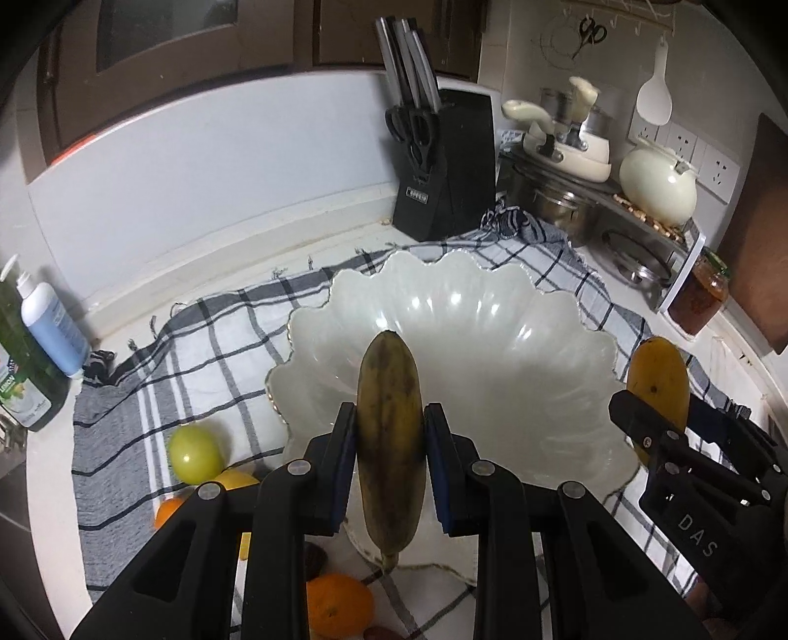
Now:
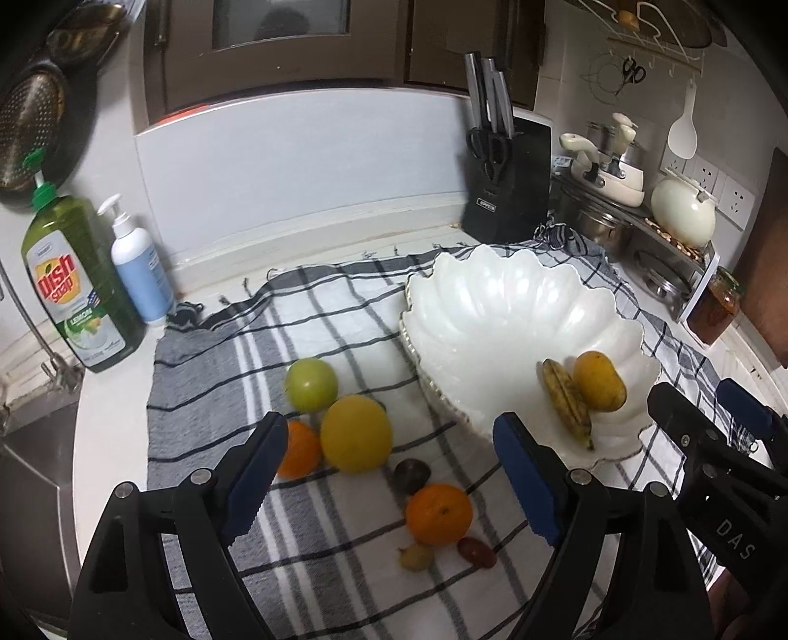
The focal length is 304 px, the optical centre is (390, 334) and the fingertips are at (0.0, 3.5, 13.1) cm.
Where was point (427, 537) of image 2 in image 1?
[321, 631]
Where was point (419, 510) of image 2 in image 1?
[312, 606]
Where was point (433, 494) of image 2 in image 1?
[320, 590]
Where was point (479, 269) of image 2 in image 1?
[397, 282]
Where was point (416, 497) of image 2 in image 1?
[310, 588]
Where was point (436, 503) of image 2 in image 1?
[323, 602]
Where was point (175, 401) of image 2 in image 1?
[93, 465]
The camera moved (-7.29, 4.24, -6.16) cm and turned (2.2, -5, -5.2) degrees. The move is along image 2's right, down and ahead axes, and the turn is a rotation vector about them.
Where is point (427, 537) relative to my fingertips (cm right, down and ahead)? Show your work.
Match in image 1: (321, 631)
Lens distortion: too large to triangulate
Estimated depth ≈ 17.0 cm
Right of the camera ≈ 2.5 cm
Down from the camera ≈ 13.6 cm
Offset = (right, down, depth) - fingertips = (2.5, 13.6, 17.0) - (0.0, 3.5, 13.1) = (2.5, 10.1, 3.9) cm
Between the fingers? no
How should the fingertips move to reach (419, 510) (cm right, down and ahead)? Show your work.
Match in image 1: (312, 606)
Lens distortion: too large to triangulate
Estimated depth ≈ 17.8 cm
Right of the camera ≈ 2.0 cm
Down from the camera ≈ 11.8 cm
Offset = (right, down, depth) - fingertips = (2.0, 11.8, 17.8) - (0.0, 3.5, 13.1) = (2.0, 8.3, 4.7) cm
Between the fingers? no
